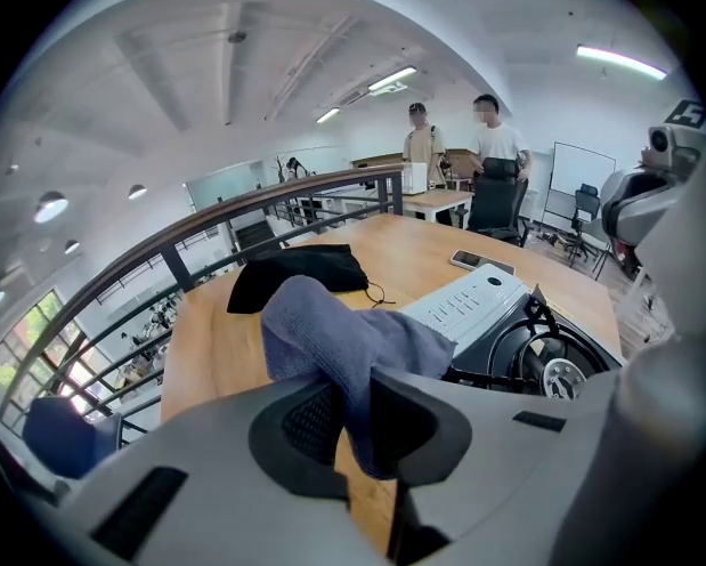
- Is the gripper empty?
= No, the gripper is holding a cloth.
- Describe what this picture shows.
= A robot gripper holds a cloth over a wooden table with a pouch, a phone and a stove-like appliance on it, while two people stand in the background of a bright, white-walled room.
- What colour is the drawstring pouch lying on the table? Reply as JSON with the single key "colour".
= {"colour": "black"}
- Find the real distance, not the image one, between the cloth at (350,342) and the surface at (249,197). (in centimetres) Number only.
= 73.4
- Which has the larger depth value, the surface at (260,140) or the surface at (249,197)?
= surface at (260,140)
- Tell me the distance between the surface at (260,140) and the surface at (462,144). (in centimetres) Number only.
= 550.0
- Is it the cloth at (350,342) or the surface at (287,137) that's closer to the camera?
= cloth at (350,342)
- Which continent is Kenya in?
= Kenya is in Africa.
